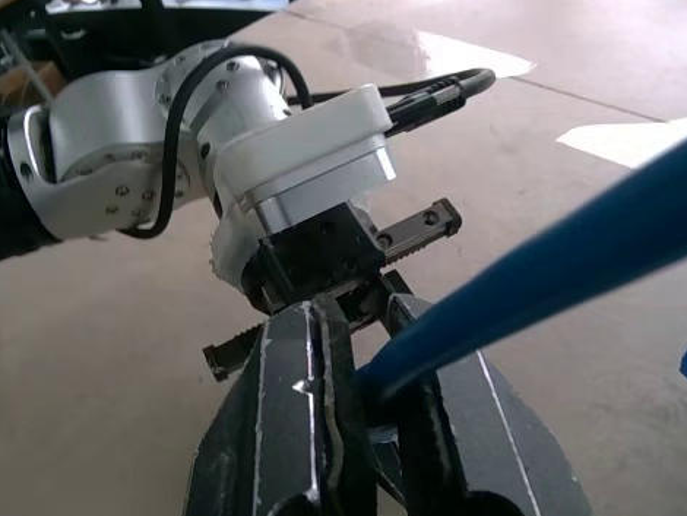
- Which sits in front relative to the camera, pixel [569, 97] or pixel [328, 383]?
- pixel [328, 383]
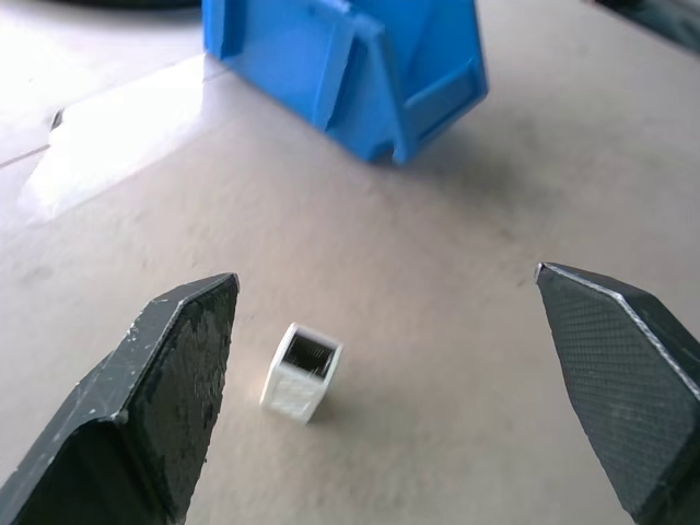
- Which sits in front relative to the camera, pixel [636, 505] or the white coupler at pixel [301, 372]?
- pixel [636, 505]
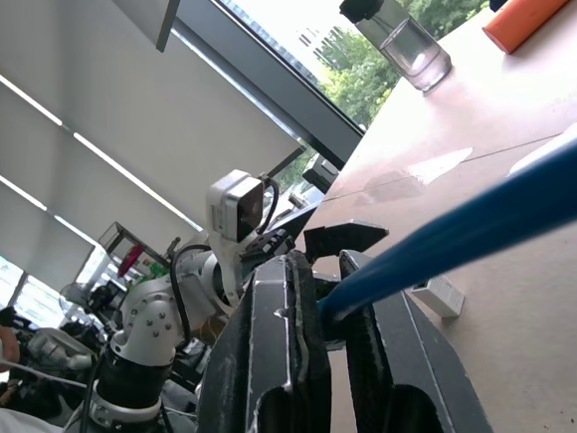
- Which sits in front relative to the camera, pixel [537, 413] or pixel [355, 205]?
- pixel [537, 413]
